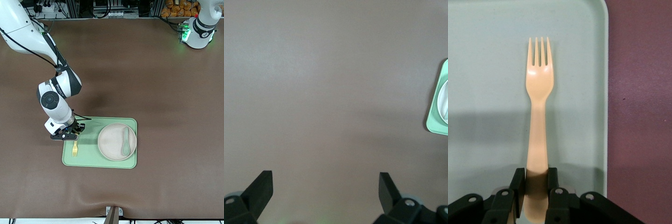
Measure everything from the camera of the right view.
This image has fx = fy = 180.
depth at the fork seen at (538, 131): 154 millimeters
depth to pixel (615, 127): 166 millimeters
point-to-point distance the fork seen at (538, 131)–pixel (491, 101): 55 millimeters
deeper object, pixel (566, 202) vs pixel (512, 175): pixel (512, 175)
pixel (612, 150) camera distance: 167 millimeters
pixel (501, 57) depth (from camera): 167 millimeters
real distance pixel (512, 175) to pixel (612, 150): 96 millimeters
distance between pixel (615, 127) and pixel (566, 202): 85 millimeters
